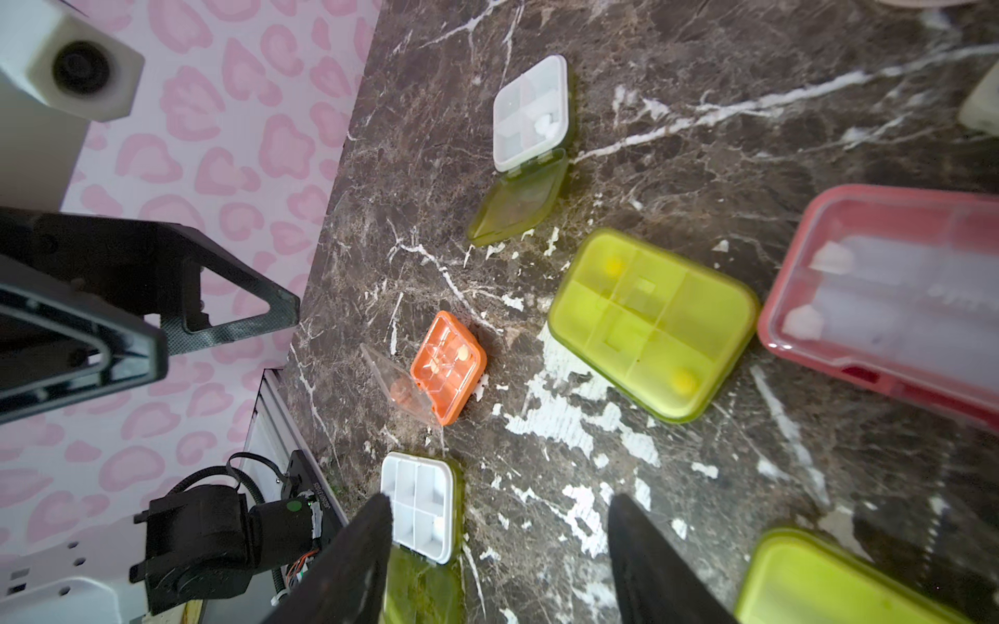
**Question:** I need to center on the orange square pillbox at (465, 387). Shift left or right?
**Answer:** left

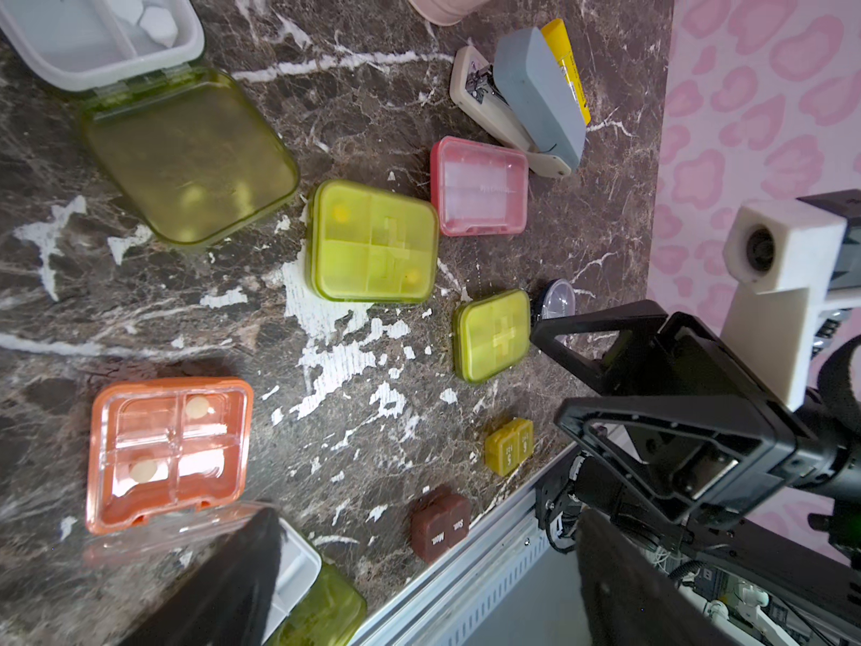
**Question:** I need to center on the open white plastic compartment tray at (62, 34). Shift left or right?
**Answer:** left

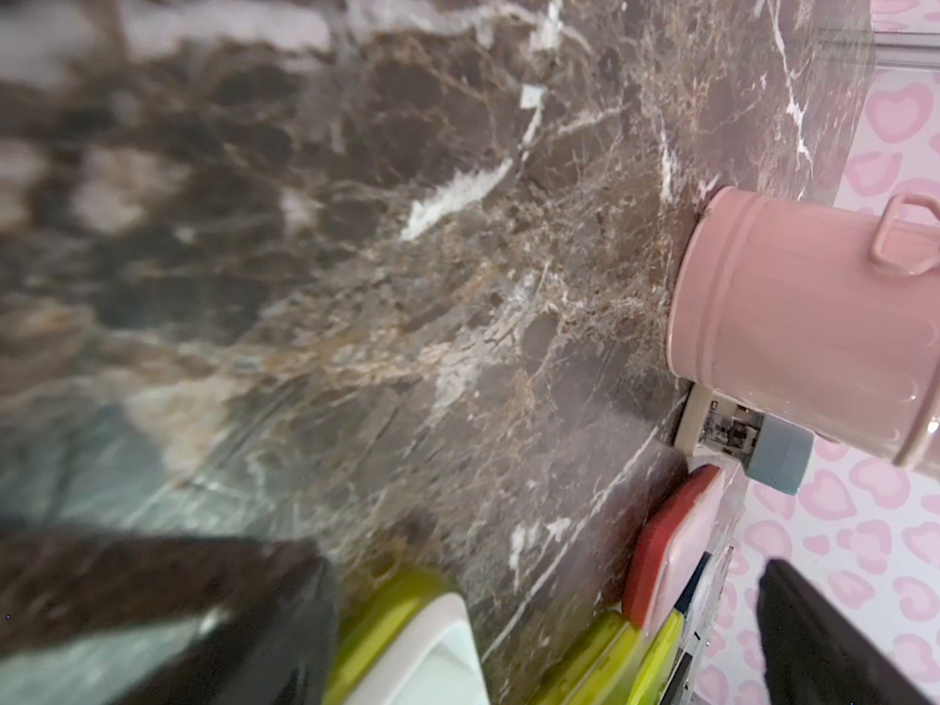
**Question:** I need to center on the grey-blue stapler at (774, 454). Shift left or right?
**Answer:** right

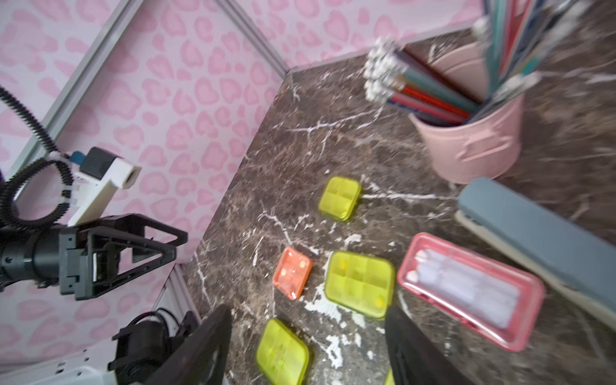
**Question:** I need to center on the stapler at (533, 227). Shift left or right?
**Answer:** right

